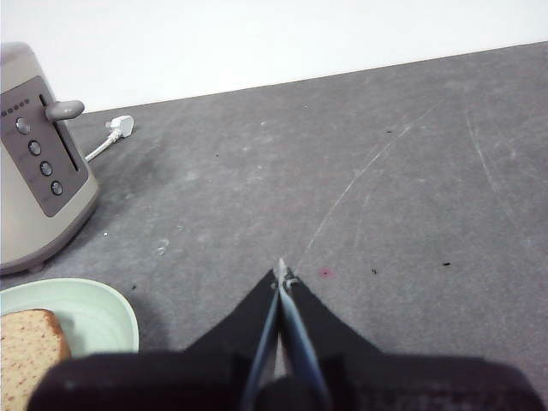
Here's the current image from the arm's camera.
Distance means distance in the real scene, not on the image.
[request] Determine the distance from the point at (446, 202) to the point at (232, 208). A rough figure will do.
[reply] The Euclidean distance from the point at (446, 202) to the point at (232, 208) measures 21cm.
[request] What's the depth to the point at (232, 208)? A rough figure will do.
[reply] Looking through the camera, the point at (232, 208) is about 40cm away.
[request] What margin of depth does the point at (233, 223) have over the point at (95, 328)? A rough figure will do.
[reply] How much farther the point at (233, 223) is than the point at (95, 328) from the camera: 9cm.
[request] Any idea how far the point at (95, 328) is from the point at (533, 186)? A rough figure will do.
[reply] From the point at (95, 328) to the point at (533, 186) it is 39cm.
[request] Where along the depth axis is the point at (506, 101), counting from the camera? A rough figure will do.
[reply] Along the camera's viewing axis, the point at (506, 101) is 51cm out.
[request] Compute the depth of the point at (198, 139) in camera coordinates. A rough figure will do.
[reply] The point at (198, 139) appears at a camera distance of 57cm.
